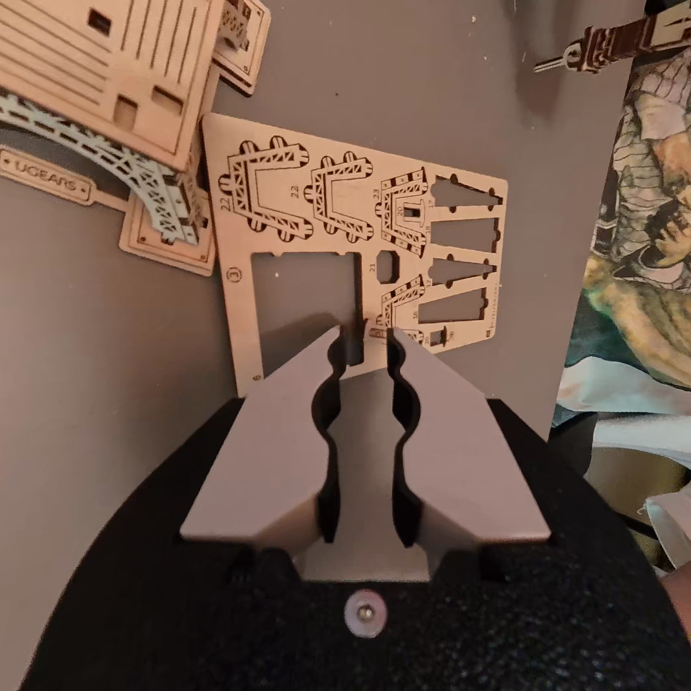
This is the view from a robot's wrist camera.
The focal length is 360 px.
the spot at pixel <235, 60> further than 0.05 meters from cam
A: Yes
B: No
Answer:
A
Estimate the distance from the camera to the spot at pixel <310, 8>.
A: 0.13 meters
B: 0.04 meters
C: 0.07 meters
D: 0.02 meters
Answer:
A
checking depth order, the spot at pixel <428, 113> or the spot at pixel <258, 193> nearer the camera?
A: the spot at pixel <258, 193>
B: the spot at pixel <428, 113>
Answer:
A
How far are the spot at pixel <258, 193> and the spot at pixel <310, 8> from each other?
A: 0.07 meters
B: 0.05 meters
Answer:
A
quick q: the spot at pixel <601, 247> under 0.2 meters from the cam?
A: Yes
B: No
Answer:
B
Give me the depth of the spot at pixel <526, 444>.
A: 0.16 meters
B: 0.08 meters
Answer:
B
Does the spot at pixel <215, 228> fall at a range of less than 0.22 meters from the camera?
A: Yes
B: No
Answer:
A
